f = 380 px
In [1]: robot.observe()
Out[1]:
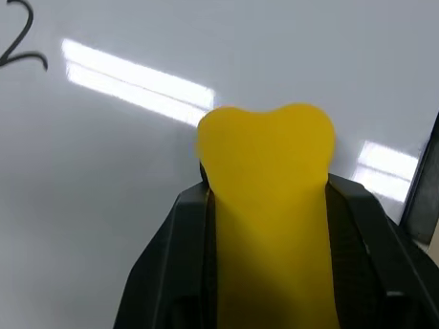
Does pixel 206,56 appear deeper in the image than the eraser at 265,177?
yes
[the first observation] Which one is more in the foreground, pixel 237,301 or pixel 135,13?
pixel 237,301
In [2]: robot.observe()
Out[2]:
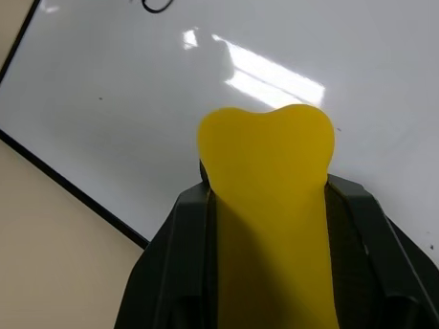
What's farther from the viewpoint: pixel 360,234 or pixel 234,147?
pixel 234,147
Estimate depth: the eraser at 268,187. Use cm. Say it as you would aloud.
nine centimetres
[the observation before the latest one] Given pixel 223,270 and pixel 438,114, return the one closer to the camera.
pixel 223,270
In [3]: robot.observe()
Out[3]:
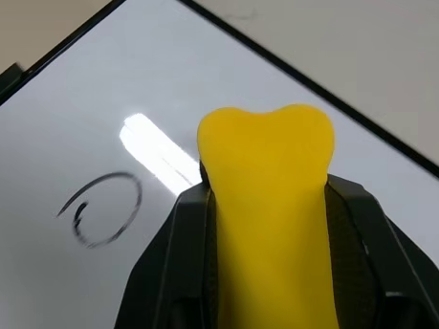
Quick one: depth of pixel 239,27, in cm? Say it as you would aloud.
sixteen centimetres
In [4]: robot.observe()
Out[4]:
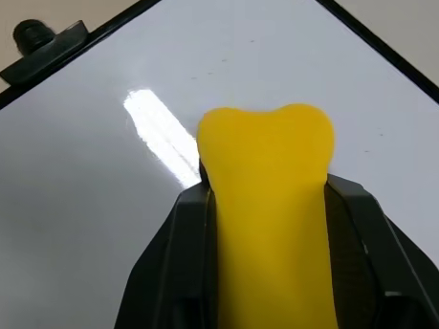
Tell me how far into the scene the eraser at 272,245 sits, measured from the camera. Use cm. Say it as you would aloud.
nine centimetres
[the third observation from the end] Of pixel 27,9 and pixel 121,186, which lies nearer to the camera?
pixel 121,186
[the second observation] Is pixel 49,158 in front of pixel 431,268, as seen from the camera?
no
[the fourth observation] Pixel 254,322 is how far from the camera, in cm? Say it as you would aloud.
eight centimetres
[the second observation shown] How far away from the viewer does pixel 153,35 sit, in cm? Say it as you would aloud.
eighteen centimetres
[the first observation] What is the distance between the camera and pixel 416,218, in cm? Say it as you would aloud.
eleven centimetres
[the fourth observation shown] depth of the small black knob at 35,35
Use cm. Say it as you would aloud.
twelve centimetres
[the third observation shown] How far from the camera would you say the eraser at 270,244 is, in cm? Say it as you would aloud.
nine centimetres
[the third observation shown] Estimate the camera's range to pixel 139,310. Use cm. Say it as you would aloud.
six centimetres
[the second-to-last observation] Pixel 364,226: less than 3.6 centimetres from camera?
no
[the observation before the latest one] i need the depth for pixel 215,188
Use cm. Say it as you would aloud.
nine centimetres
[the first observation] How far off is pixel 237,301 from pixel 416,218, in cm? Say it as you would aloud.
six centimetres
